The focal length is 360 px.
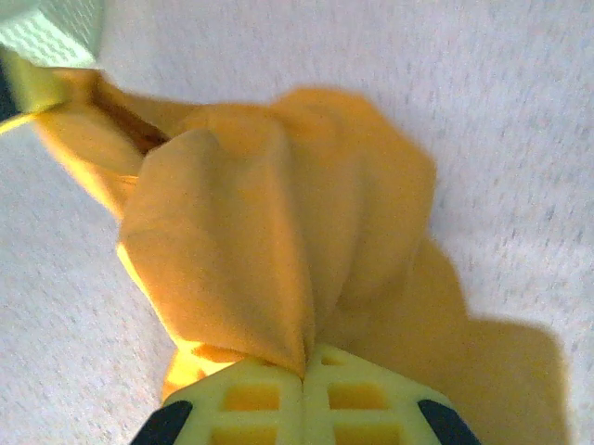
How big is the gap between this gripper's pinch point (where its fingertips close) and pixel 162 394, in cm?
27.0

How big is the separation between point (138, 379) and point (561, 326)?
1.115 ft

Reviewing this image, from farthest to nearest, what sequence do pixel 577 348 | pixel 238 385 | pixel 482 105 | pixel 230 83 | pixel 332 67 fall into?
pixel 230 83 → pixel 332 67 → pixel 482 105 → pixel 577 348 → pixel 238 385

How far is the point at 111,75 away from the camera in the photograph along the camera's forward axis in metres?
0.454

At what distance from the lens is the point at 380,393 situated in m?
0.069

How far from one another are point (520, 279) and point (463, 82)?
0.172m

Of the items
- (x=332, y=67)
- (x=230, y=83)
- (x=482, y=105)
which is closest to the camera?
(x=482, y=105)

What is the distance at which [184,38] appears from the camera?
432mm

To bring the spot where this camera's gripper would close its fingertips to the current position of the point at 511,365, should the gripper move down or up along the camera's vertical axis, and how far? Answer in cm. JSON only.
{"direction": "down", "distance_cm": 5.6}

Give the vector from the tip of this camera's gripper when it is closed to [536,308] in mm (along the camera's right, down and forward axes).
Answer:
(164, 22, 157)

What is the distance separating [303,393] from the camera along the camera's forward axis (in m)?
0.066

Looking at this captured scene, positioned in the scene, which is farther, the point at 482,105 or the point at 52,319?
the point at 52,319

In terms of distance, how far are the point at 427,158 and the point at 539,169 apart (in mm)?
82

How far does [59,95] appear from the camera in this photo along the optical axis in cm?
23.0

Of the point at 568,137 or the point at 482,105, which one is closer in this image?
the point at 568,137

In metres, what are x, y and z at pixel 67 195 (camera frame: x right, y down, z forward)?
(-0.269, -0.036, 0.419)

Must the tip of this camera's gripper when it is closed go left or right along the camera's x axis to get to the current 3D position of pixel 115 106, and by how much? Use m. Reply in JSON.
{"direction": "left", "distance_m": 0.132}

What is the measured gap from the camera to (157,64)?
0.434 m

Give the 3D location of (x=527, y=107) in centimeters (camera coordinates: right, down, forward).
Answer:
(18.4, -9.6, 28.9)

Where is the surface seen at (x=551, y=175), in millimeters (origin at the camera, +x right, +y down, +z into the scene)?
(190, -38, 270)

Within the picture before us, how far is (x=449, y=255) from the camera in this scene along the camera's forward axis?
0.276 meters

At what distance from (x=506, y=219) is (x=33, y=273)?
0.473 meters

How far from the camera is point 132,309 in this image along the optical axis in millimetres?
349

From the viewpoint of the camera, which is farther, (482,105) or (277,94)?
(277,94)

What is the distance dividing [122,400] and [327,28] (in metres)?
0.411

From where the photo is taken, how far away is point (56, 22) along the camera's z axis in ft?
1.347

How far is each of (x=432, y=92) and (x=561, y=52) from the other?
10.3 centimetres
